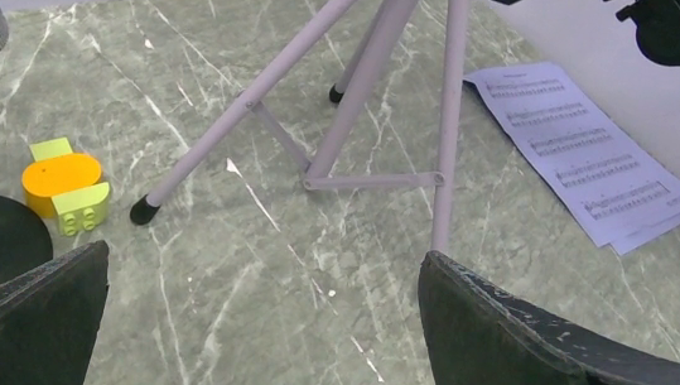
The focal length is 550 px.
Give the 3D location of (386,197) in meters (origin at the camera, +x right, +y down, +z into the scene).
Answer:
(0.048, 0.006, 0.595)

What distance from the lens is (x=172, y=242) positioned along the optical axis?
0.47 m

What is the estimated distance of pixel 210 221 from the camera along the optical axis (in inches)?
19.54

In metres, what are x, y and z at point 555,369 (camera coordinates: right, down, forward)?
(0.030, 0.025, 0.079)

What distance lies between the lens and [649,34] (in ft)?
1.51

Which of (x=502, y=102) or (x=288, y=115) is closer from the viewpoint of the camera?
(x=288, y=115)

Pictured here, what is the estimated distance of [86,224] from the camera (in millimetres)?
437

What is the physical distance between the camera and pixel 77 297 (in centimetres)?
12.1

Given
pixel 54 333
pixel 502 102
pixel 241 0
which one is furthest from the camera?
pixel 502 102

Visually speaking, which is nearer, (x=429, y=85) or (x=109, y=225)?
(x=109, y=225)

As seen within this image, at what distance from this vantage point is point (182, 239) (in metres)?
0.47

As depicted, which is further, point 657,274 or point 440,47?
point 440,47

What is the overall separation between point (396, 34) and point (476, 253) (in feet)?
0.89

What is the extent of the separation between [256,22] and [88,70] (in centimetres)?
23.7

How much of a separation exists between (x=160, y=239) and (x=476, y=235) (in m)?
0.33

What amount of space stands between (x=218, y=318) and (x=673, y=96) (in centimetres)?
73.7

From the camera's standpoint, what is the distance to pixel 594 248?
25.99 inches

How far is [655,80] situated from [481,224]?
426 millimetres

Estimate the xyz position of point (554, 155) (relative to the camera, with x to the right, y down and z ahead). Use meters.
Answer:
(0.279, -0.048, 0.747)

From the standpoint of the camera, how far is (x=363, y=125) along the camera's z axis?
65.5 centimetres

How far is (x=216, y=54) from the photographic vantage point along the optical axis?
64.1cm

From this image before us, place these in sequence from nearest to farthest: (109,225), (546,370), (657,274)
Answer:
(546,370), (109,225), (657,274)

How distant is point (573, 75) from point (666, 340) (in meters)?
0.47
